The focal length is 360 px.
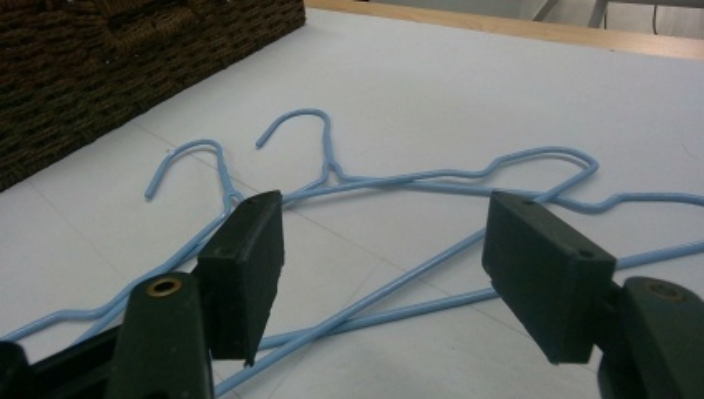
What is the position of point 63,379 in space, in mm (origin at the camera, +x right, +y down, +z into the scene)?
(-48, 31, 60)

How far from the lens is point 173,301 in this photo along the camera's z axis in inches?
2.49

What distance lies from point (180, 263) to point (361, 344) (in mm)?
117

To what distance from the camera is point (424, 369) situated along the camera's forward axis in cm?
15.3

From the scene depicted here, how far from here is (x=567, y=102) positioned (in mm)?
275

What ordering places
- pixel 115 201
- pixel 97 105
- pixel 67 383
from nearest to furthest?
pixel 67 383, pixel 115 201, pixel 97 105

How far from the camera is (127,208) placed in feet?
0.81

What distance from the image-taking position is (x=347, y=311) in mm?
172

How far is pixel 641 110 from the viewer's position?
0.26 m

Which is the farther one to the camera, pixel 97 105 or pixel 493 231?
pixel 97 105

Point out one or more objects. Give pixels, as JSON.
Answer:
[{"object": "hangers", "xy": [332, 170]}]

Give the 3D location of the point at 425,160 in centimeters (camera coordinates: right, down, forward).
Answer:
(5.1, -2.6, 24.8)

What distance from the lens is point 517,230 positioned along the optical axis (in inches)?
3.32

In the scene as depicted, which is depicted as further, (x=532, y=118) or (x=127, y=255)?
(x=532, y=118)

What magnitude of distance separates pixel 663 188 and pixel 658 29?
1.98 meters

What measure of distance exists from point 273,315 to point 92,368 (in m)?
0.12

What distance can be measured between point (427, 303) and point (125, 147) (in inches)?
10.99

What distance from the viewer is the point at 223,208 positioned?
9.35 inches
